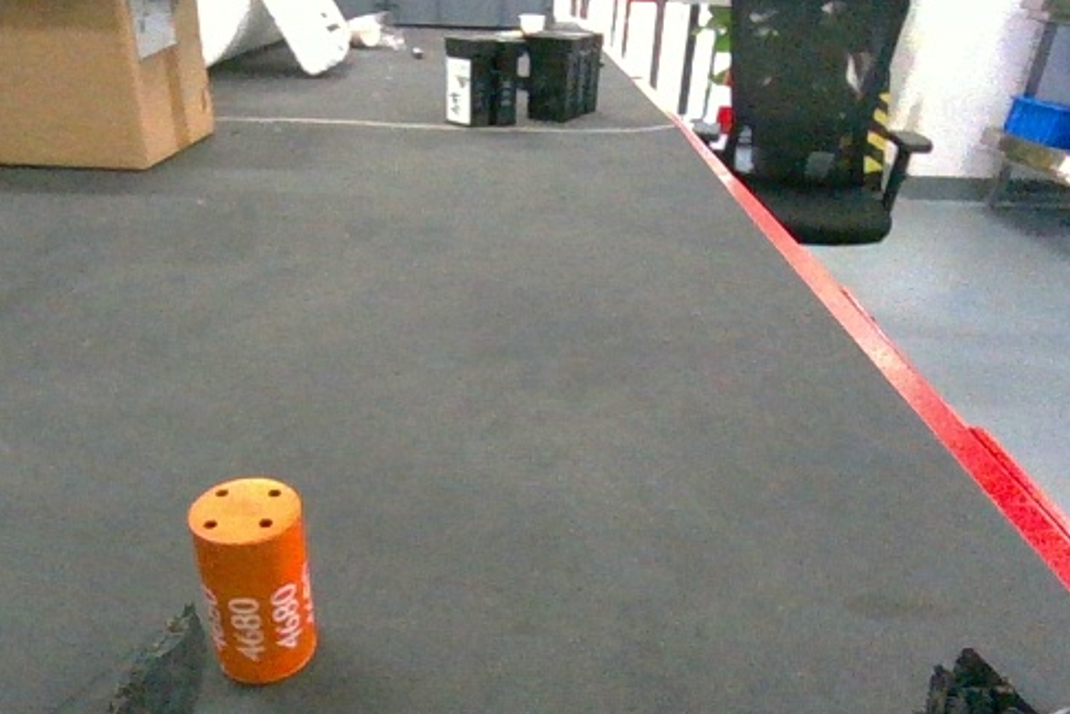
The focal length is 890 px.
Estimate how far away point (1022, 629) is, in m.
0.43
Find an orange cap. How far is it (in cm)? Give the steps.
Pixel: (247, 523)
Endpoints: (240, 479), (269, 681)
Size in the image = √((269 - 240)² + (681 - 479)²) = 204 px
Physical size ≈ 8.9 cm
Distance = focal length × physical size / size in the image = 890 × 8.9 / 204 = 38.8 cm
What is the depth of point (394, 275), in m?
0.84
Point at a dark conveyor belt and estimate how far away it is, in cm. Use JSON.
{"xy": [651, 563], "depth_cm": 46.8}
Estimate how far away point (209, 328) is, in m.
0.73
